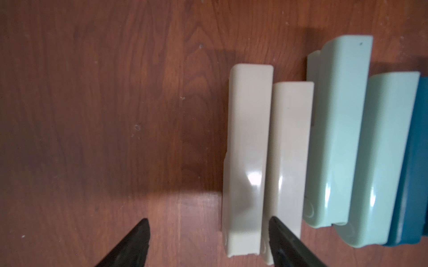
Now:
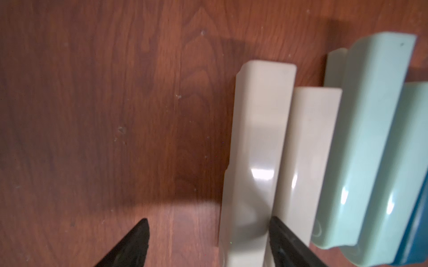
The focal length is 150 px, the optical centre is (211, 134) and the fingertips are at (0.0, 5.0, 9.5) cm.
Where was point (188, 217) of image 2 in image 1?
[194, 202]
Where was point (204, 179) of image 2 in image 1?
[207, 168]
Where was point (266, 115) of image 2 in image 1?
[251, 109]
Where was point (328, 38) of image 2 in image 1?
[306, 43]
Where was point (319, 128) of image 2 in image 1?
[297, 116]
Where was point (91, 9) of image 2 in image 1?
[115, 35]
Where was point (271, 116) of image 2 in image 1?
[255, 109]
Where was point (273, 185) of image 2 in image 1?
[263, 174]
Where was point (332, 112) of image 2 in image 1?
[307, 103]
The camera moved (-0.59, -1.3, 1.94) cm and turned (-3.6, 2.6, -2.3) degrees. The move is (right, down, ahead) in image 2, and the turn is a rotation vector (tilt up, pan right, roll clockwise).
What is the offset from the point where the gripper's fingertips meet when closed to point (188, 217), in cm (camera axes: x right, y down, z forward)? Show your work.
Same point in image 1: (194, 202)
Lens distortion: small
With the camera's turn undone = (194, 202) rotated by (3.6, -2.6, 2.3) degrees = (185, 190)
Shift in y = 190 - 217 = -27 px
Pixels from centre = 190 - 134 = 56 px
Depth = (focal length × move down - pixels from centre × move ahead) / shift = (150 × (-1.3) - 56 × 1.94) / (-27) = (-195 - 108.64) / (-27) = -303.64 / (-27) = 11.2 cm
Right of the camera ≈ -1.8 cm
Down from the camera ≈ 5.7 cm
From the fingertips = (right, down, depth) - fingertips = (-1.8, 5.7, 11.2) - (0.0, 5.0, 9.5) = (-1.8, 0.7, 1.7) cm
Is that point where the fingertips would close? maybe
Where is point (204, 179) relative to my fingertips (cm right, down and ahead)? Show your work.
Same point in image 1: (207, 168)
Lens distortion: small
With the camera's turn undone = (207, 168) rotated by (3.6, -2.6, 2.3) degrees = (199, 158)
Shift in y = 158 - 179 = -21 px
Pixels from centre = 158 - 134 = 24 px
Depth = (focal length × move down - pixels from centre × move ahead) / shift = (150 × (-1.3) - 24 × 1.94) / (-21) = (-195 - 46.56) / (-21) = -241.56 / (-21) = 11.5 cm
Right of the camera ≈ -0.5 cm
Down from the camera ≈ 3.2 cm
From the fingertips = (right, down, depth) - fingertips = (-0.5, 3.2, 11.5) - (0.0, 5.0, 9.5) = (-0.5, -1.8, 2.0) cm
Is that point where the fingertips would close? no
